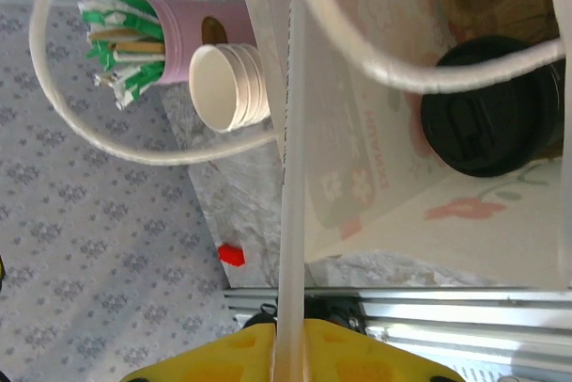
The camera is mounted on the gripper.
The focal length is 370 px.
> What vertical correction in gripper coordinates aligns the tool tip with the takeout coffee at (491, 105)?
0.029 m up
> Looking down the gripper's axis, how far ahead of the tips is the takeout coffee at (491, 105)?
0.155 m
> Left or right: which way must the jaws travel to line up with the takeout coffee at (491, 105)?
Right
